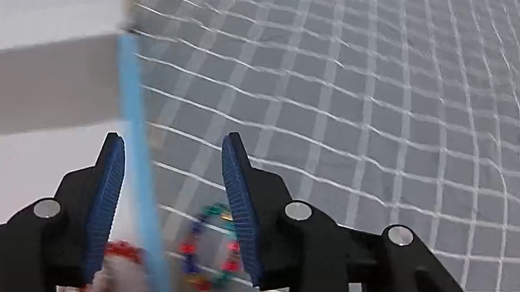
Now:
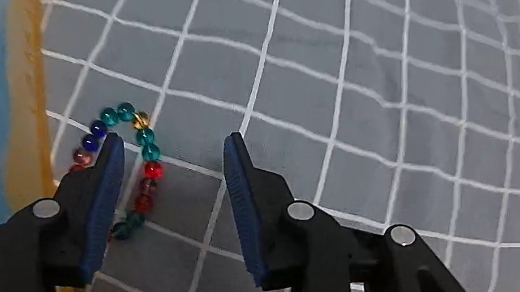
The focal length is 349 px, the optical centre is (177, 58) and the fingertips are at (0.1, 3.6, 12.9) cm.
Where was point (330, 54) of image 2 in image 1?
[349, 173]
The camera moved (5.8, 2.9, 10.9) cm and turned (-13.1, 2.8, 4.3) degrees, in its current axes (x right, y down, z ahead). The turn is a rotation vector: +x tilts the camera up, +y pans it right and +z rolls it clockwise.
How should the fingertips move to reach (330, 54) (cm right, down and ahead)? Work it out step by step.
In image 1: (349, 173)
Lens distortion: too large to triangulate
Depth by eye ≈ 19.8 cm
Right of the camera ≈ 9.3 cm
Down from the camera ≈ -0.2 cm
From the fingertips = (right, down, depth) - fingertips = (9.3, -0.2, 19.8) - (0.1, 3.6, 12.9) = (9.2, -3.8, 6.9) cm
Is that point where the fingertips would close? no
